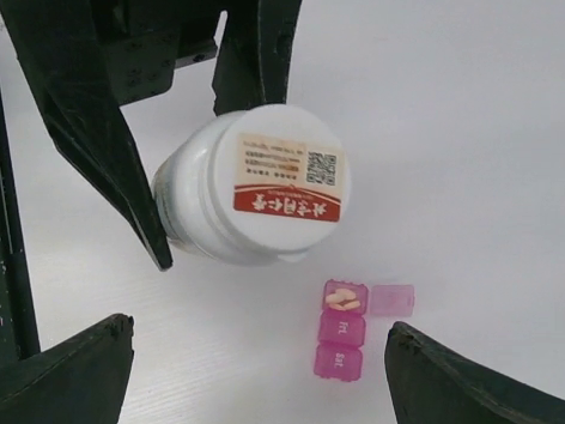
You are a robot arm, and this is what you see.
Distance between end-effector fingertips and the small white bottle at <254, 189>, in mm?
48 mm
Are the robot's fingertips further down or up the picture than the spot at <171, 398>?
up
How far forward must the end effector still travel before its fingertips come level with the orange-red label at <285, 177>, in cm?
1.7 cm
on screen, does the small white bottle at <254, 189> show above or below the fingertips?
above
